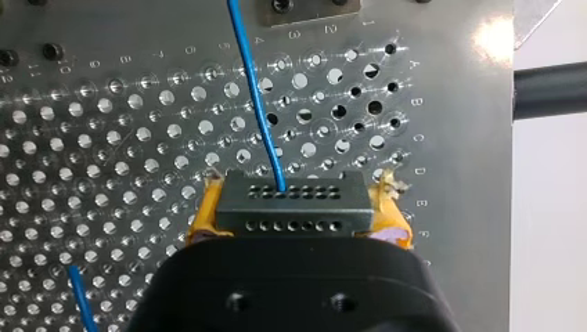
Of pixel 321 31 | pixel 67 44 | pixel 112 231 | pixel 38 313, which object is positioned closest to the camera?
pixel 321 31

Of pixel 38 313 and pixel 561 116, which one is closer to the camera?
pixel 561 116

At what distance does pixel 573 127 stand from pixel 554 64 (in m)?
0.044

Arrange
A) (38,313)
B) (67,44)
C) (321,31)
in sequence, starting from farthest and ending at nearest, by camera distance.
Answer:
(38,313), (67,44), (321,31)

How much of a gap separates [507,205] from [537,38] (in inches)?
4.00

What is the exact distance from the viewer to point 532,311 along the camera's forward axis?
0.300 m

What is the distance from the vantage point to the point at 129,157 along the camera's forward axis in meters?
0.267

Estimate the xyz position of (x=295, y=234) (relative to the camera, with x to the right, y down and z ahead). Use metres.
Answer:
(0.001, 0.018, 0.119)

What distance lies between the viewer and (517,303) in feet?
0.984

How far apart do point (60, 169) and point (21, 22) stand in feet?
0.304

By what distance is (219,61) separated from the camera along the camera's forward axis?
0.792ft

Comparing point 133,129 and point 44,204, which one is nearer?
point 133,129

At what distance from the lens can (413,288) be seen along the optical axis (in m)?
0.076

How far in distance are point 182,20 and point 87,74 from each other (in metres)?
0.069

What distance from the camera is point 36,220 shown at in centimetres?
29.2

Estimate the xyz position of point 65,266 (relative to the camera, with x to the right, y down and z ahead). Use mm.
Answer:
(-162, 68, 298)

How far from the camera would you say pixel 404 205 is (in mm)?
253

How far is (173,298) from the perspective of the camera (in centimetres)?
7.3

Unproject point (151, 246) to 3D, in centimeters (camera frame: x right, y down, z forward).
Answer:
(-9.6, 5.2, 28.5)

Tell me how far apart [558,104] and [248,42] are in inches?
7.59

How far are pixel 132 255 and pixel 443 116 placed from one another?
8.76 inches

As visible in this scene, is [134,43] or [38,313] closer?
[134,43]

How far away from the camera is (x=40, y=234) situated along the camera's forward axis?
29.3cm
